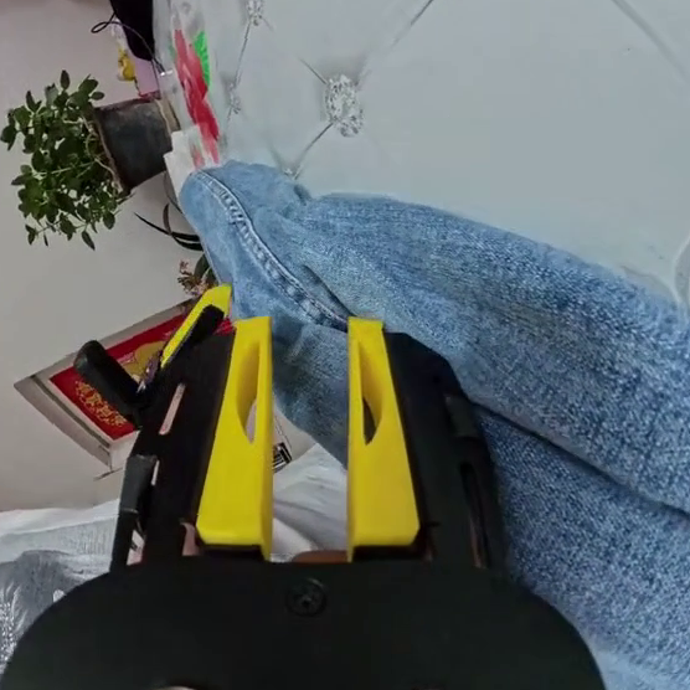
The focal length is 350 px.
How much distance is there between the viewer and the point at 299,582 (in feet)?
0.157

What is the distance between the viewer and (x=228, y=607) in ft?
0.140

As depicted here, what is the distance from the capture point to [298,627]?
4.2 cm

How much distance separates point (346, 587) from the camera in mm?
48

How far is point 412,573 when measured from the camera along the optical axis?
5.0 cm

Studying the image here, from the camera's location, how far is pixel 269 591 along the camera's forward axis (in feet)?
0.151

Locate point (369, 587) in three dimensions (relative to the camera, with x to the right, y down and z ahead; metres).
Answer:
(0.005, 0.038, 0.048)

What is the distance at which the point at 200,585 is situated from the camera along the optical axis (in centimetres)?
4.5

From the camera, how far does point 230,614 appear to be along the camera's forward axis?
0.042 meters

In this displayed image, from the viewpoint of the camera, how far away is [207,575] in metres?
0.046

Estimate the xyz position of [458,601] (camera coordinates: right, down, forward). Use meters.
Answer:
(0.020, 0.041, 0.047)

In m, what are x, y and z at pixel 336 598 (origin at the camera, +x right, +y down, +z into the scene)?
(0.000, 0.039, 0.046)
